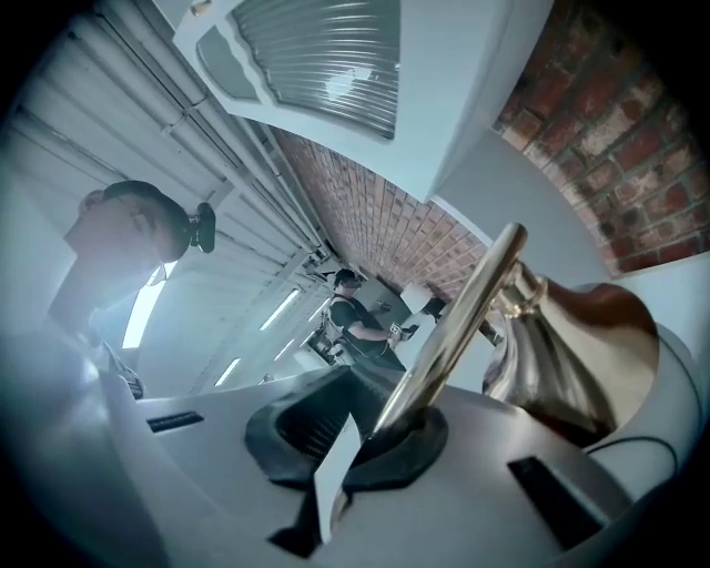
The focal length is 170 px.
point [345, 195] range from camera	1.11 metres
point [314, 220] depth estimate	2.24 metres
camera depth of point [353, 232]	1.72 metres
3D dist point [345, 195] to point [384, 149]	1.06 metres
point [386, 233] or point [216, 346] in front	point [386, 233]
